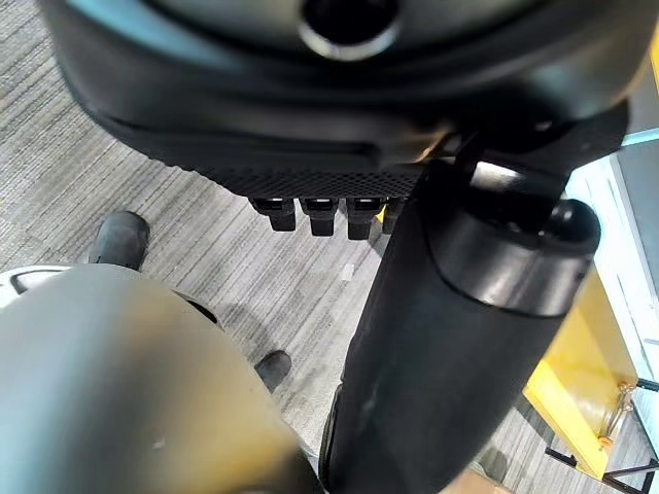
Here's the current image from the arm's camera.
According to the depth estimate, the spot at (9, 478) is 7.5 centimeters from the camera.
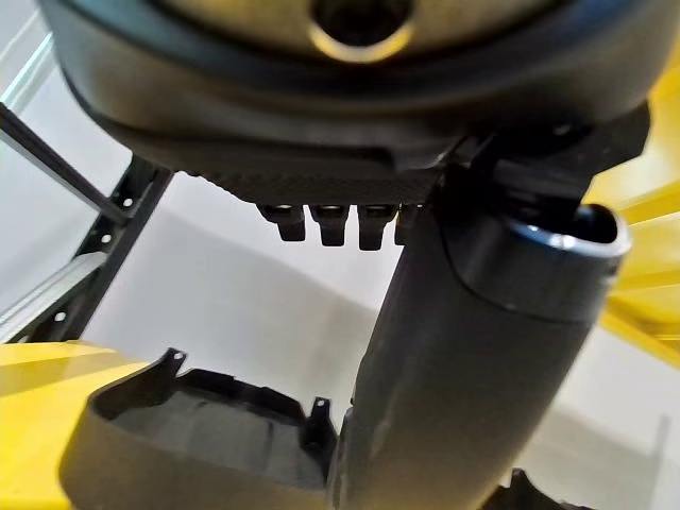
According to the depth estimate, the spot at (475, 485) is 7.1 centimeters from the camera.
